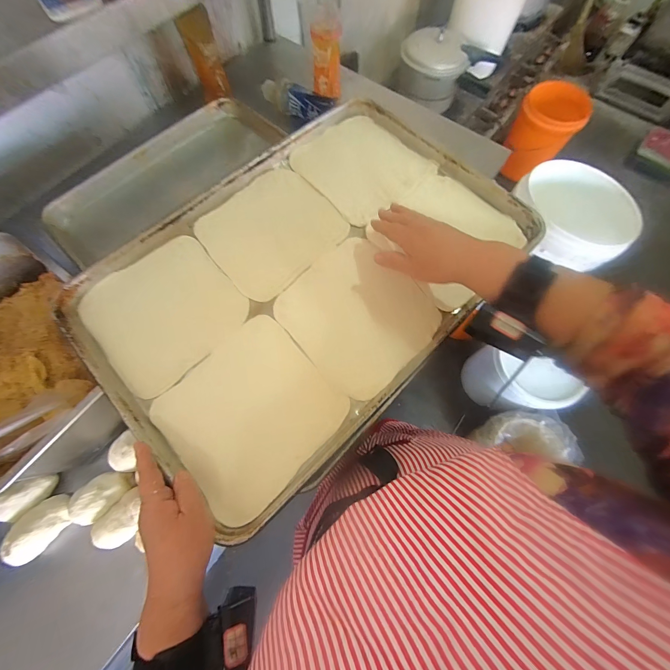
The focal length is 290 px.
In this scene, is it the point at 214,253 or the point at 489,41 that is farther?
the point at 489,41

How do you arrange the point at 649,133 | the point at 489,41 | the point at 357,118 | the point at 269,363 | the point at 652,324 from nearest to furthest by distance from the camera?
1. the point at 652,324
2. the point at 269,363
3. the point at 357,118
4. the point at 489,41
5. the point at 649,133

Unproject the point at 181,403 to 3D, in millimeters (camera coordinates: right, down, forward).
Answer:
(-191, 85, 361)

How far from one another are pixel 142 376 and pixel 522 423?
1106 mm

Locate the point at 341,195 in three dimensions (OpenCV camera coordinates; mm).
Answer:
(10, -222, 463)

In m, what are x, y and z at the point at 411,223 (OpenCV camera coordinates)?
(0.095, -0.138, 0.359)

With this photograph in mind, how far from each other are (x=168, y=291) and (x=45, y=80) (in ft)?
1.081

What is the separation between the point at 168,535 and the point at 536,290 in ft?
1.379

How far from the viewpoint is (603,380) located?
271 mm

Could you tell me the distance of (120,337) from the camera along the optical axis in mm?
385

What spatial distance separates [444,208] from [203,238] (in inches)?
14.90

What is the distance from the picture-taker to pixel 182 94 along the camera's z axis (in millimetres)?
803

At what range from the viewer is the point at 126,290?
40.8 cm

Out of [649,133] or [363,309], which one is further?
[649,133]

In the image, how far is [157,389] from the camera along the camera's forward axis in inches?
14.36

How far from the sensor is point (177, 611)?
249 mm

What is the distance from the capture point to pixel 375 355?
385mm

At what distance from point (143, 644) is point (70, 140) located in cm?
95.1

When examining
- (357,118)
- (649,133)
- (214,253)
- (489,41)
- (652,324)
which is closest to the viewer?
(652,324)

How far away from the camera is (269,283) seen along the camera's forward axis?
419 millimetres

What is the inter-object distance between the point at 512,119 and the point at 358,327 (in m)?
1.943

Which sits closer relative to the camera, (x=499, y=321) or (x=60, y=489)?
(x=499, y=321)

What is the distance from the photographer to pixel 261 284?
0.417 metres
